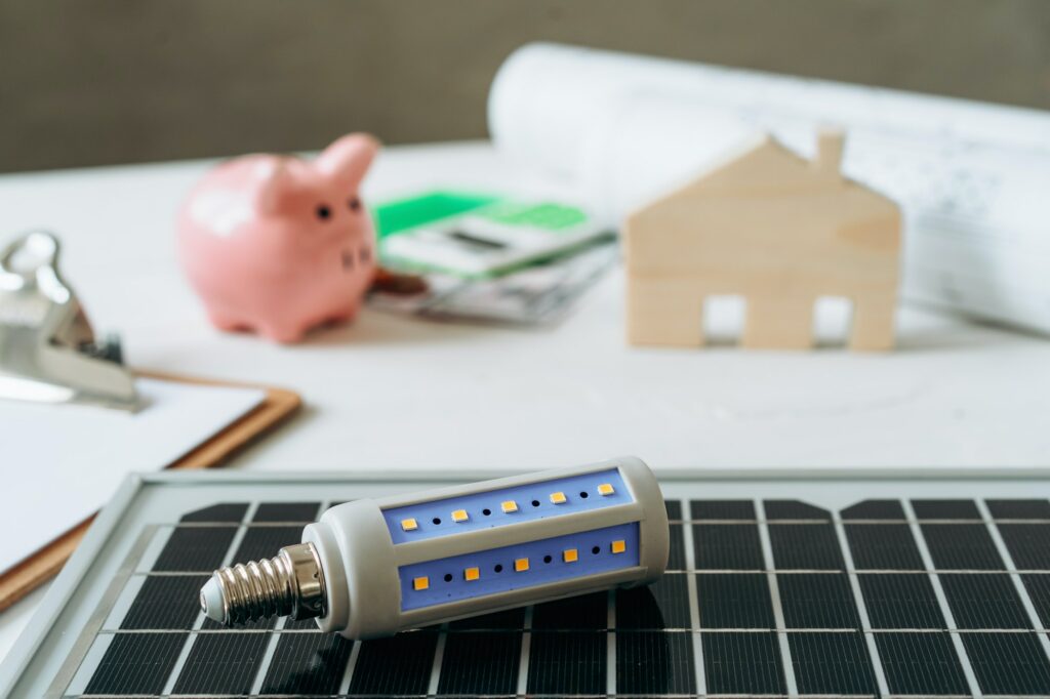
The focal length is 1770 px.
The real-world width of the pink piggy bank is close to 77 mm.
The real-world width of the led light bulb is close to 30 mm.
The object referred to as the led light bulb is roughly 111 mm long.
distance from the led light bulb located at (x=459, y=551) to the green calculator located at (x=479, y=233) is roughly 279 mm
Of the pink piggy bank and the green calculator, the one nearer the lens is the pink piggy bank.
